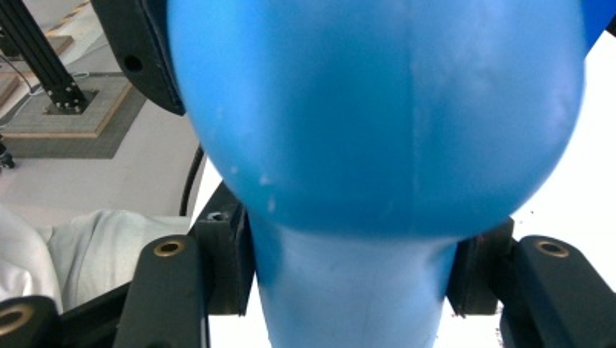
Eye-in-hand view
What's the camera's distance to pixel (612, 89) in cm? Reply in plain English.
Answer:
Along the camera's viewing axis, pixel (612, 89) is 39.8 centimeters out.
Which is farther out, pixel (150, 203) or pixel (321, 25)? Reply in plain English.
Answer:
Between pixel (321, 25) and pixel (150, 203), the one that lies farther from the camera is pixel (150, 203).
In this picture, how far from the camera is pixel (331, 101) in cm? Reply in plain English.
Answer:
Looking through the camera, pixel (331, 101) is about 4.0 centimeters away.
Along the viewing direction, how far away is pixel (19, 132) in cm? Reply in plain English.
Answer:
The photo places pixel (19, 132) at a depth of 133.4 centimeters.
How far back from the lens is pixel (275, 31) in cm? Reply in plain English.
Answer:
Pixel (275, 31) lies at roughly 3.8 centimeters from the camera.
